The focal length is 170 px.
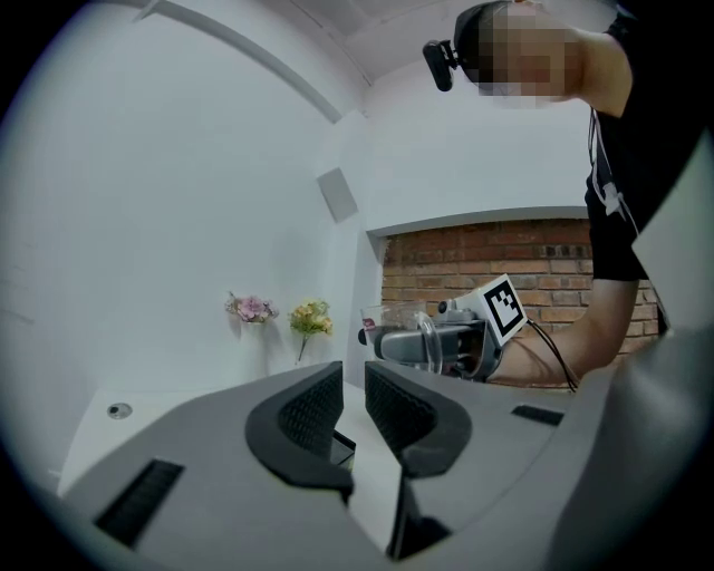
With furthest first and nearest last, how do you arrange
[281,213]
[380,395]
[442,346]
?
[281,213] → [442,346] → [380,395]

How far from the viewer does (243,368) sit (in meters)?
0.395

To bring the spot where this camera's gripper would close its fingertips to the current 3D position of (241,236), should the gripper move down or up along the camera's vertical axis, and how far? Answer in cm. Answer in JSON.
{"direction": "up", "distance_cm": 20.2}

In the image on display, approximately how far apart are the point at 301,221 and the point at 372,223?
30.6cm

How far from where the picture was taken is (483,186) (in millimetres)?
465

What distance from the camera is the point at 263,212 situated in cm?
52.3

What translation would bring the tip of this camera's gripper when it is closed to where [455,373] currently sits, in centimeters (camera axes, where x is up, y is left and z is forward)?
(-4.5, -10.2, 4.6)

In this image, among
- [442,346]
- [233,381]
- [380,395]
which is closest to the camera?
[380,395]

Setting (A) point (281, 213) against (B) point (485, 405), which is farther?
(A) point (281, 213)

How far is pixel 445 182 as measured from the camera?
0.550 metres

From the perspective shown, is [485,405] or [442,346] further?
[442,346]

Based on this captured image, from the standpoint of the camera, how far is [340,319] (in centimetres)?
68.6

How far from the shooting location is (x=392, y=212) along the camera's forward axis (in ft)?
2.223

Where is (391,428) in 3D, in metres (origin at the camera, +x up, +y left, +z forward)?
(-0.086, -0.021, 0.079)

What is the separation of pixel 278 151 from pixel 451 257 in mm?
836

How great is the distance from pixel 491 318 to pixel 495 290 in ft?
0.114

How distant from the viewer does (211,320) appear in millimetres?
393

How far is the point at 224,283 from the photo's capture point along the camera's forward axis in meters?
0.429

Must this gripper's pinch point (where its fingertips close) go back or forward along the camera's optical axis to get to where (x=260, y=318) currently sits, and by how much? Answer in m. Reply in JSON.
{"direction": "forward", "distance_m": 0.309}

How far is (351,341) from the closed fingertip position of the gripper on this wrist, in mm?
589

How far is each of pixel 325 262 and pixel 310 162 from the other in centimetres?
48.1

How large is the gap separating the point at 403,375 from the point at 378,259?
30.02 inches

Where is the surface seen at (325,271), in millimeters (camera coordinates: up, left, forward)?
(52, 135, 736)

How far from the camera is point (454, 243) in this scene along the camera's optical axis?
64.4 centimetres

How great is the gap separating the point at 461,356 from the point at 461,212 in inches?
21.67

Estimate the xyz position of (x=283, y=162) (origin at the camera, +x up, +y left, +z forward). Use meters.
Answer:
(0.493, 0.291, 0.567)

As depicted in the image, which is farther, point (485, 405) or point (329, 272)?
point (329, 272)
